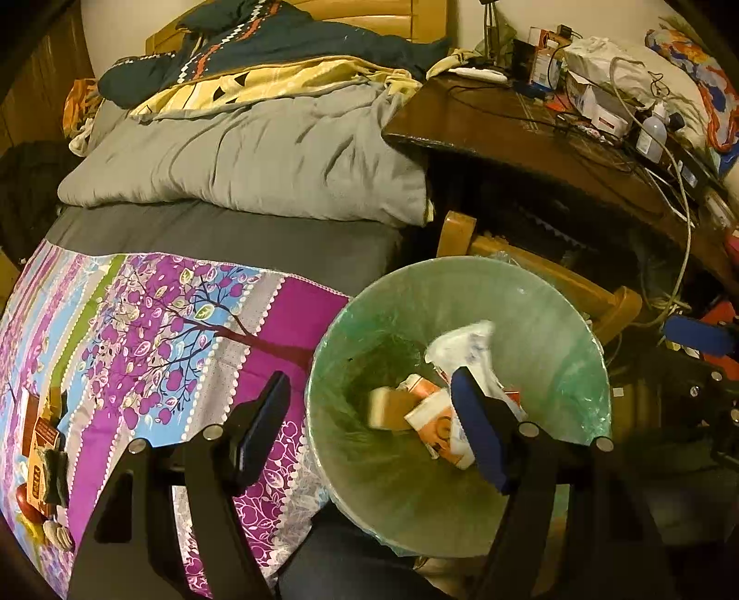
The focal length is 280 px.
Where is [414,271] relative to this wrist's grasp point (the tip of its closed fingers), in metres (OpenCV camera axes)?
(0.036, -0.063, 0.107)

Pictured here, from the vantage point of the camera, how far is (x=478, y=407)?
0.285 ft

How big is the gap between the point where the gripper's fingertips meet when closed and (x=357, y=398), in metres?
0.141

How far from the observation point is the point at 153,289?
1.035ft

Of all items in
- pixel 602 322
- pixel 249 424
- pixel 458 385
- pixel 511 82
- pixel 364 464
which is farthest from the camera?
pixel 511 82

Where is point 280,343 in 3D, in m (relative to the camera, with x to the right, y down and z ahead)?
(-0.087, 0.037, 0.259)

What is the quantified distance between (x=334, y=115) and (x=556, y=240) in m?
0.419

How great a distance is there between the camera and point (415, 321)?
284 mm

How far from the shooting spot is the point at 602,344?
0.265 meters

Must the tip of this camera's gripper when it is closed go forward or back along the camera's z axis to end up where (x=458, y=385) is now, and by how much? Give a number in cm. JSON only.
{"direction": "back", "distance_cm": 2.3}

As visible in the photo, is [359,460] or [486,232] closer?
[359,460]

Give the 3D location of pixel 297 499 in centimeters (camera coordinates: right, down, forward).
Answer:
(-6.5, 17.0, 19.9)

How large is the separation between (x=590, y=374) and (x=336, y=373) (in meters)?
0.224

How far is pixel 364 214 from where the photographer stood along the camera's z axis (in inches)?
13.66

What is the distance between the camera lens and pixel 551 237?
1.372 feet

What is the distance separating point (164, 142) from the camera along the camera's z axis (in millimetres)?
427

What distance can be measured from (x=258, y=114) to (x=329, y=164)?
234mm

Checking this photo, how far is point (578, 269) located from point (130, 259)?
831 mm

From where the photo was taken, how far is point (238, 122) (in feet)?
1.196

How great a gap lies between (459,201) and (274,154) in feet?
1.000

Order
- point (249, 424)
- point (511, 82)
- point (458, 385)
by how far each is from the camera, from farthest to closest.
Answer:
point (511, 82) → point (458, 385) → point (249, 424)

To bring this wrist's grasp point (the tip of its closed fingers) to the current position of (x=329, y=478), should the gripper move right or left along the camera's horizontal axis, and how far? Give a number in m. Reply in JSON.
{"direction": "left", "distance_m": 0.027}

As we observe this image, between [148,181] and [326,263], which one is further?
[148,181]

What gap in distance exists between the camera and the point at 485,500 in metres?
0.193

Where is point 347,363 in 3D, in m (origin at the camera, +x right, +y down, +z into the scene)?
(-0.021, 0.050, 0.239)

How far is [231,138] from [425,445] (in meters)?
0.490

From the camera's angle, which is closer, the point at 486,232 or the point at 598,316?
the point at 598,316
